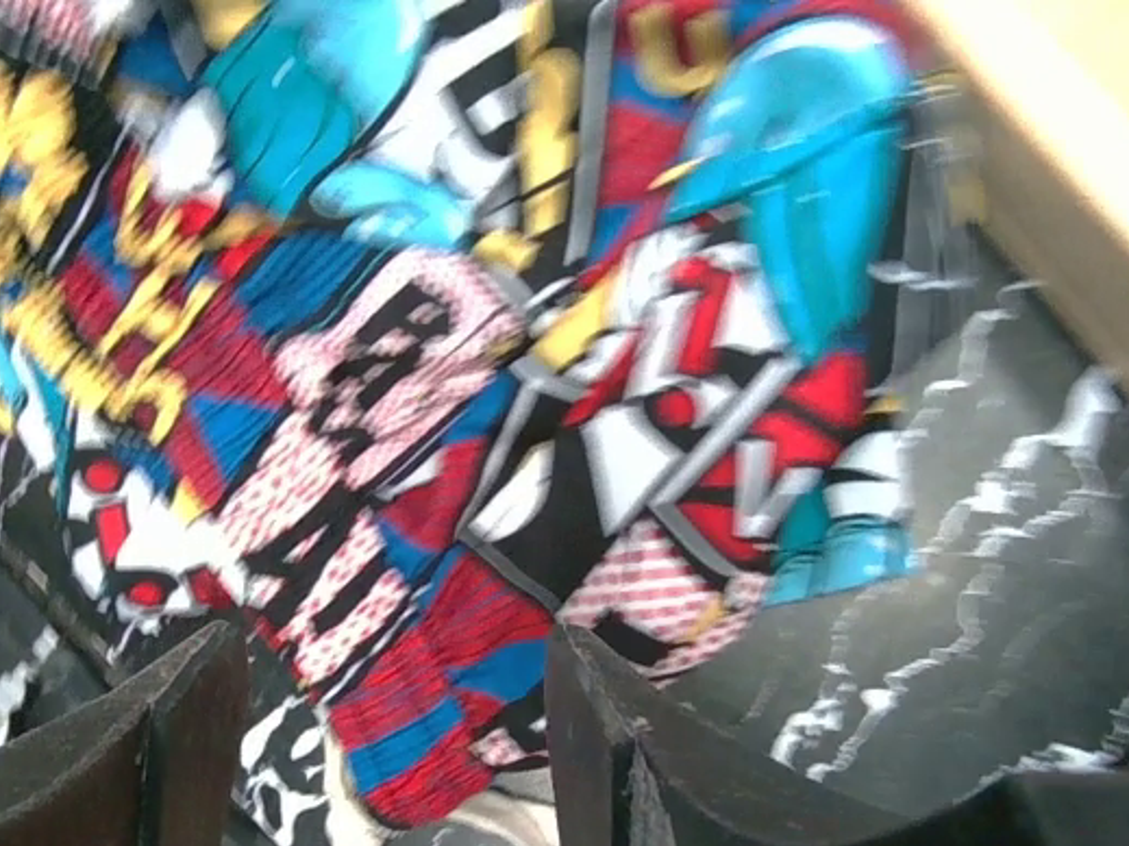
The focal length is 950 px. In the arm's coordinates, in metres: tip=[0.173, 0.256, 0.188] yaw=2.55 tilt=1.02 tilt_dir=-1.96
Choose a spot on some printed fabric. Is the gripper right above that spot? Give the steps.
Printed fabric: at (436, 272)
Going straight down, the gripper lands at: (574, 641)
Gap right in the image ≈ -0.026 m
Gap up in the image ≈ 0.104 m
Image right, in the arm's axes = (cos(yaw), sin(yaw)) = (cos(2.55), sin(2.55)) = (-0.830, 0.558)
Image up, in the arm's axes = (-sin(yaw), cos(yaw)) = (-0.558, -0.830)
Move = gap right * image right + gap up * image up = -0.026 * (-0.830, 0.558) + 0.104 * (-0.558, -0.830) = (-0.036, -0.101) m
New position = tip + move = (0.173, 0.256) + (-0.036, -0.101) = (0.137, 0.155) m
Length of the move = sqrt((-0.036)^2 + (-0.101)^2) = 0.107 m
Lined up (within 0.02 m)? 0.107 >= 0.02, so no
